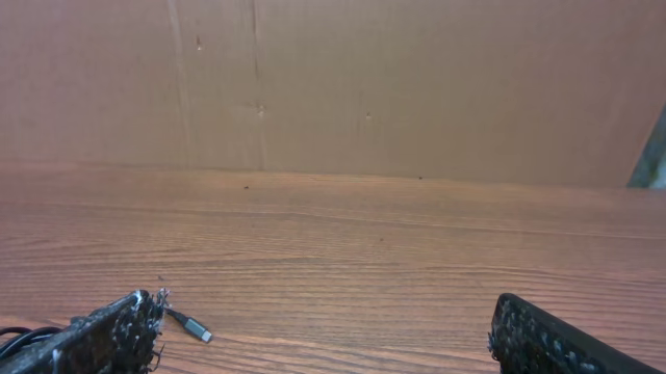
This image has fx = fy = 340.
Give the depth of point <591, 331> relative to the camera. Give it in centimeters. Point <591, 331> appears at a camera distance of 31.3 cm.
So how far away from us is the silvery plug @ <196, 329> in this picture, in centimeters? In camera coordinates, the silvery plug @ <196, 329> has a depth of 30.5 cm.
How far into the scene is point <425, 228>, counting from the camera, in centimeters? The distance from the camera to point <425, 228> is 47.1 cm.
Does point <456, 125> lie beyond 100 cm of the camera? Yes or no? No.
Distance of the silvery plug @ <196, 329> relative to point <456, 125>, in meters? The actual distance between point <456, 125> and the silvery plug @ <196, 329> is close to 0.500 m.
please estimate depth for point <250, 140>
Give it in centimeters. From where the picture was taken, point <250, 140> is about 63.0 cm away.
